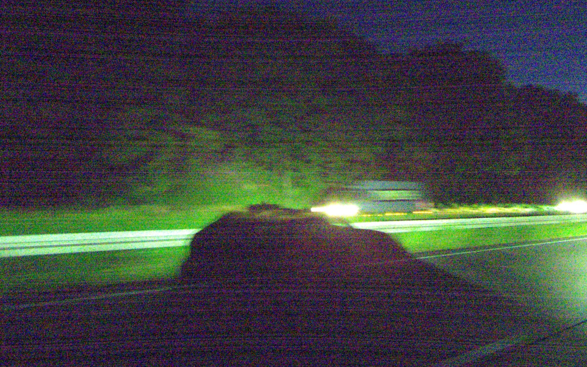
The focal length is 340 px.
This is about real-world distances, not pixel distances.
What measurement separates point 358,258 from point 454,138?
36.0m

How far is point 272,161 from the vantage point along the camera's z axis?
92.0ft

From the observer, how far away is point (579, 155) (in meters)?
48.0

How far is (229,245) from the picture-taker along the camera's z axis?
6743mm

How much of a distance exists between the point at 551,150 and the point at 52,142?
2424 inches

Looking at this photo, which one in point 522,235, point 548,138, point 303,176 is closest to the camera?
point 522,235

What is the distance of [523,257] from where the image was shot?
8301mm

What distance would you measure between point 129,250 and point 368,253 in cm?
524

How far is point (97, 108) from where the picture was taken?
923 inches

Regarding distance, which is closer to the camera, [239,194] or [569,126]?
[239,194]

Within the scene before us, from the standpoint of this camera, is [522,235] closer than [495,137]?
Yes

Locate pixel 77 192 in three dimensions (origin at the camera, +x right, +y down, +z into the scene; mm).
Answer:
(-15098, 592, 23219)

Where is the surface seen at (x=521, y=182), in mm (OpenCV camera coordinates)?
(32476, -104, 48532)

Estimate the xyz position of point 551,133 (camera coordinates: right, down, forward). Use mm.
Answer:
(34701, -6463, 45997)

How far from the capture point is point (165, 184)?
23.7m

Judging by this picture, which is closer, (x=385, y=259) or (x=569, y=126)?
(x=385, y=259)

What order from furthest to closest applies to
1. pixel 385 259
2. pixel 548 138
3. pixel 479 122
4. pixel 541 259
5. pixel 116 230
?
pixel 548 138 → pixel 479 122 → pixel 541 259 → pixel 385 259 → pixel 116 230

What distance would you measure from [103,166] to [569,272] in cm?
2548

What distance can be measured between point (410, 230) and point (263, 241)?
14.3 ft

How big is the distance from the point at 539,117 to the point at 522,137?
1106cm

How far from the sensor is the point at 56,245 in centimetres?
519

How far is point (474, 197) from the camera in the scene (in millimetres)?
43673

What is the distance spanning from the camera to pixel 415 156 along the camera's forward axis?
30.6 metres
